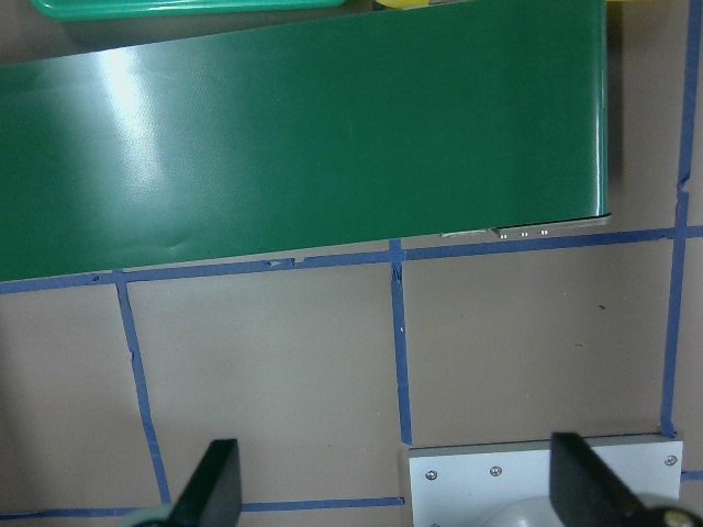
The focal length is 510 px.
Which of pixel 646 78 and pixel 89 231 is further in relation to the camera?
pixel 646 78

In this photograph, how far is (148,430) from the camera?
19.42 inches

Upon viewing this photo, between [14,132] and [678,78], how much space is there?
49.2cm

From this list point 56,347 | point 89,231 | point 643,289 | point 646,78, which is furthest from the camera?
point 56,347

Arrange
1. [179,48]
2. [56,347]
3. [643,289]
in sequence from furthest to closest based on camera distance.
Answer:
1. [56,347]
2. [643,289]
3. [179,48]

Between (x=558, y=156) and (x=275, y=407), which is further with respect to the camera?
(x=275, y=407)

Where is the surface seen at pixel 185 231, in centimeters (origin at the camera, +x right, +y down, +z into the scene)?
(-12.1, -2.3, 36.6)

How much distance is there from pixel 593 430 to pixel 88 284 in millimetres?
482

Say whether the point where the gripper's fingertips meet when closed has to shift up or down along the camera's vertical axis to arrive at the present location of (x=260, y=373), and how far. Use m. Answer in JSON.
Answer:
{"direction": "down", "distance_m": 0.044}

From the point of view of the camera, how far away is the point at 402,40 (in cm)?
33.2

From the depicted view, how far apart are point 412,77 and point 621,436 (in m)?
0.38

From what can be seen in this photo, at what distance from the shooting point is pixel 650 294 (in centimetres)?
44.1

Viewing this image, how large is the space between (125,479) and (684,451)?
21.35 inches

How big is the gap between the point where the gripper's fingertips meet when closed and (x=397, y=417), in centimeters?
33.2

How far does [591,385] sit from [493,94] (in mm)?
285

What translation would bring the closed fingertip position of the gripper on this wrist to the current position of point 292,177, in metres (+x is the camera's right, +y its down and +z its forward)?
(-0.054, -0.118, 0.195)

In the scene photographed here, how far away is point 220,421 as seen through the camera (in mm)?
487

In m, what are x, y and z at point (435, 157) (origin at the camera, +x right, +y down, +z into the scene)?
(0.056, -0.072, 0.348)

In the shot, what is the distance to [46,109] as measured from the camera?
13.77 inches

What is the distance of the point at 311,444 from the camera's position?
49.0cm

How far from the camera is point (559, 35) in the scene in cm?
32.7

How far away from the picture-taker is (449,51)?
0.33 metres

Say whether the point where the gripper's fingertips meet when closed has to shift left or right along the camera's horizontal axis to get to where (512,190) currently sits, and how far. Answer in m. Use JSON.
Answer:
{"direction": "right", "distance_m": 0.097}

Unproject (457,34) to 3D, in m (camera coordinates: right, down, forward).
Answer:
(0.067, -0.148, 0.329)

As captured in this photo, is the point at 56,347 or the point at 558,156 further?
the point at 56,347

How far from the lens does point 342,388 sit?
0.47m

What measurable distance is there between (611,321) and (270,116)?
1.100 ft
